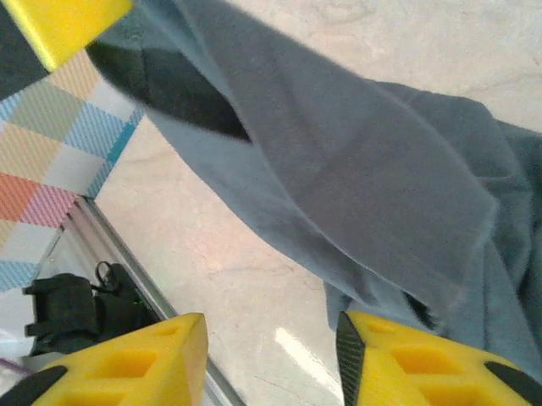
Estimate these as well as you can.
The z-distance from the camera to the spot at pixel (109, 263) is 55 cm.
The image puts the spot at pixel (499, 261) at a depth of 23 cm.
In this image, the depth of the spot at pixel (212, 254) is roughly 44 cm.
From where the picture was taken, the spot at pixel (229, 345) is about 39 cm away.
